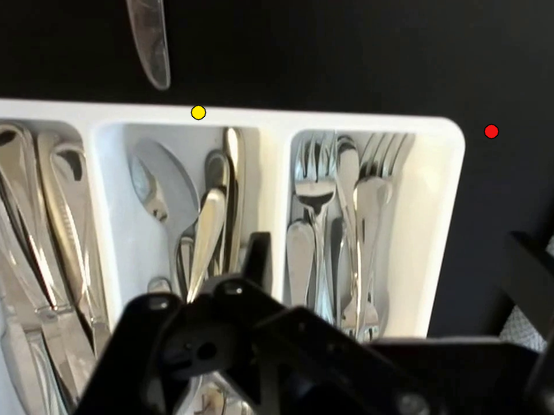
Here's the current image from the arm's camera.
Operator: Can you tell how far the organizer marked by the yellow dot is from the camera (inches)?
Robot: approximately 8.2 inches
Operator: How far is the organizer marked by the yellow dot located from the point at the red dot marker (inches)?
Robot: approximately 7.3 inches
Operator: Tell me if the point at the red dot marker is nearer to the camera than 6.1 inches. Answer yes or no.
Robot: no
